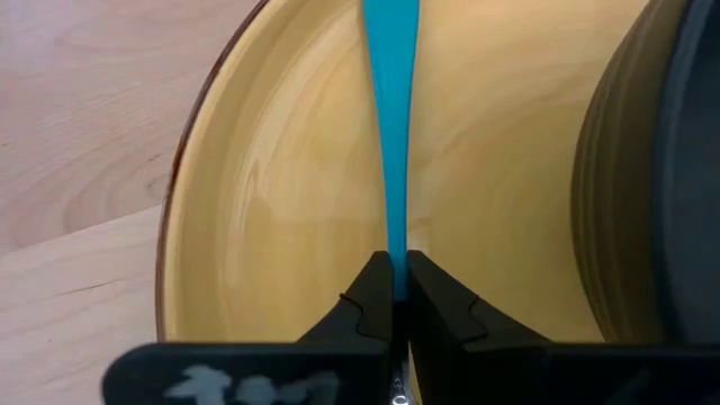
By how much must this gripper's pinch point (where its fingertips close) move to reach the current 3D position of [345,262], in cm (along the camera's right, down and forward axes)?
(-1.6, 0.0, 0.8)

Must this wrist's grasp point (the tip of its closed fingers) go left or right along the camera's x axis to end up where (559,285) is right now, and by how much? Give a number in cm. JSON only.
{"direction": "right", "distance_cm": 5.6}

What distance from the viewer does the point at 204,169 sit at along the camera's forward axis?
0.359ft

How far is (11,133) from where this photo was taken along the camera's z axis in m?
0.135

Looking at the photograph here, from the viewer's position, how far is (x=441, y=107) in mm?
127

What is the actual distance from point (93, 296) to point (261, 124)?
8.6cm

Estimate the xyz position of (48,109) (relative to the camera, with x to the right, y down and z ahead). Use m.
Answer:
(-0.119, -0.036, 0.136)

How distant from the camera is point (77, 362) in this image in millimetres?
124

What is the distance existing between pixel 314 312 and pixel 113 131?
0.338 ft

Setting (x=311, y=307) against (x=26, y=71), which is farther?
(x=26, y=71)

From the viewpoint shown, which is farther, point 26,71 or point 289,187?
point 26,71

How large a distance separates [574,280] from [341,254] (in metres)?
0.079

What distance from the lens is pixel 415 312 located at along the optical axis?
84 mm

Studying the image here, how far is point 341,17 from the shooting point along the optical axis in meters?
0.123

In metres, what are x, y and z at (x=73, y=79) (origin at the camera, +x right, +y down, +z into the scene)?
(-0.111, -0.048, 0.138)

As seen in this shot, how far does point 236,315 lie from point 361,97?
8.1 cm

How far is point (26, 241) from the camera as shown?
0.424 feet

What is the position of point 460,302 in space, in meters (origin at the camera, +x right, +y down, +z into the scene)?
(0.019, 0.019, 0.072)

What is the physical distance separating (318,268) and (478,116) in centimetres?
7.6

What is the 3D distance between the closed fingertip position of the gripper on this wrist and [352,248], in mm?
17

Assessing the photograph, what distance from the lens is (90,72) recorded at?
0.456 ft

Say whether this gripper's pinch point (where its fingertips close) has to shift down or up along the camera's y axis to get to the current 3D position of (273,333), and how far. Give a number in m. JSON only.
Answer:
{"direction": "down", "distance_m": 0.021}

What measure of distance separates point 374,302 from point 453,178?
67 millimetres

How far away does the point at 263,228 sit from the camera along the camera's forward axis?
113mm
